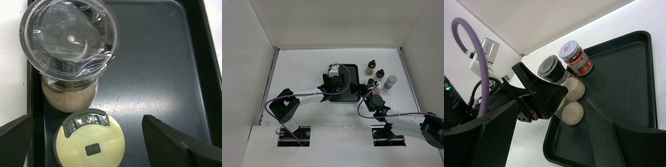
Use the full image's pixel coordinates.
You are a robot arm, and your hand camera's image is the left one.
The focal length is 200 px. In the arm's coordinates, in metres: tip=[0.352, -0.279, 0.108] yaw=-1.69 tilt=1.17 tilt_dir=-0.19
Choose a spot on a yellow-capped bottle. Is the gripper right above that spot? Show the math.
Yellow-capped bottle: pixel (89, 150)
Spot straight below the gripper: (86, 119)
Gap right in the picture ≈ 0.000 m
Gap up in the picture ≈ -0.023 m
Picture right, in the arm's axes = (cos(yaw), sin(yaw)) = (cos(-1.69), sin(-1.69)) = (-0.119, -0.993)
Picture up, in the arm's axes = (-sin(yaw), cos(yaw)) = (0.993, -0.119)
Move = gap right * picture right + gap up * picture up = 0.000 * (-0.119, -0.993) + (-0.023) * (0.993, -0.119) = (-0.023, 0.003) m
New position = tip + move = (0.352, -0.279) + (-0.023, 0.003) = (0.329, -0.276) m
Distance to move = sqrt((-0.023)^2 + 0.003^2) = 0.023 m
Lined up (within 0.02 m)? 0.023 >= 0.02, so no
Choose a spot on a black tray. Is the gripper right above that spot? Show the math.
Black tray: pixel (159, 74)
Spot straight below the gripper: (86, 119)
Gap right in the picture ≈ 0.108 m
Gap up in the picture ≈ 0.078 m
Picture right, in the arm's axes = (cos(yaw), sin(yaw)) = (cos(-1.69), sin(-1.69)) = (-0.119, -0.993)
Picture up, in the arm's axes = (-sin(yaw), cos(yaw)) = (0.993, -0.119)
Move = gap right * picture right + gap up * picture up = 0.108 * (-0.119, -0.993) + 0.078 * (0.993, -0.119) = (0.065, -0.117) m
New position = tip + move = (0.352, -0.279) + (0.065, -0.117) = (0.417, -0.396) m
Distance to move = sqrt(0.065^2 + (-0.117)^2) = 0.134 m
Lined up (within 0.02 m)? 0.134 >= 0.02, so no
